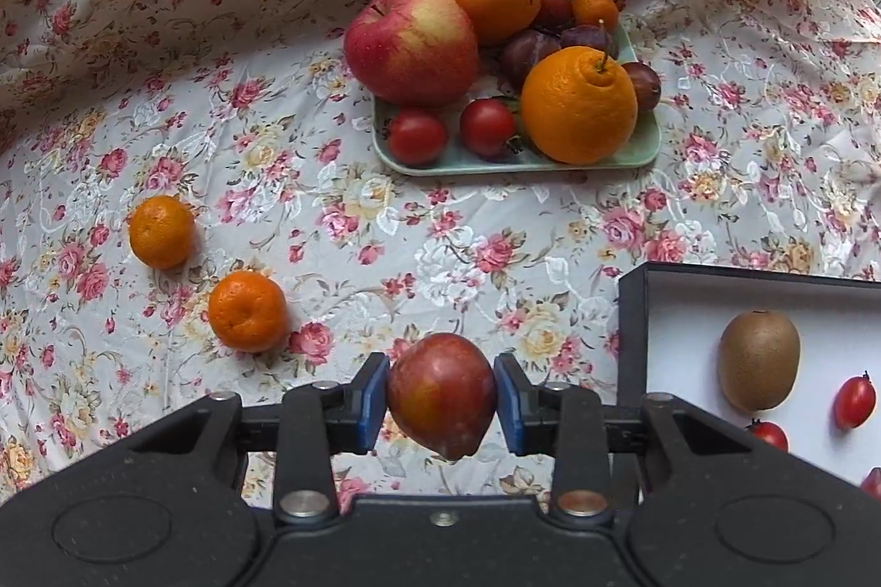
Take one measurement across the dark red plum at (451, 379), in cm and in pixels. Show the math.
True span ≈ 3.3 cm
Opposite edges: (415, 441), (473, 343)
Apparent span = sqrt((473 - 415)^2 + (441 - 343)^2) = 114 px
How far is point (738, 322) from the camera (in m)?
0.230
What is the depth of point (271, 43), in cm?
31.0
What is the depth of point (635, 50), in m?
0.324
